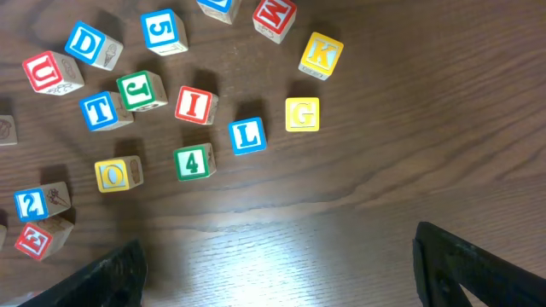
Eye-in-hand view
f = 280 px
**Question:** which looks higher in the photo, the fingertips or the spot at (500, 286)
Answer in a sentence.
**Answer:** The fingertips are higher in the photo.

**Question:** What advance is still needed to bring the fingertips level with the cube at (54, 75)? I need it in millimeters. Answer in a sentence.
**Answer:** Depth-wise, along the approach, the cube at (54, 75) lies in front of the fingers by 187 millimeters.

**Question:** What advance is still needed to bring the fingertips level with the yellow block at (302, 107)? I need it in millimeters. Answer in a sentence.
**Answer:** Depth-wise, along the approach, the yellow block at (302, 107) lies in front of the fingers by 174 millimeters.

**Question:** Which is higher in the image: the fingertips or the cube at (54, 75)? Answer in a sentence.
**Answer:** In the image, the cube at (54, 75) appears higher than the fingertips.

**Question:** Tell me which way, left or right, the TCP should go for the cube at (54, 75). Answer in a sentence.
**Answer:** To grasp the cube at (54, 75), the jaws have to slide left.

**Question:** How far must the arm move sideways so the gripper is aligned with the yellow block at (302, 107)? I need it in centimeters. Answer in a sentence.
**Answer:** The left/right displacement of the yellow block at (302, 107) relative to the tool tip is 2.8 centimeters to the right.

